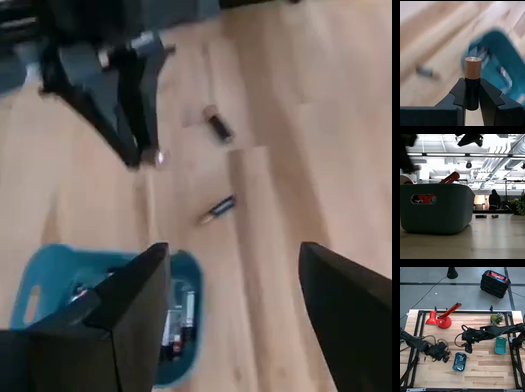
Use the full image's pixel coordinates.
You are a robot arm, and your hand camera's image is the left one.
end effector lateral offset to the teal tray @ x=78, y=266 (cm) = left: 13.4
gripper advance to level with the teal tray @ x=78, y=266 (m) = 0.202
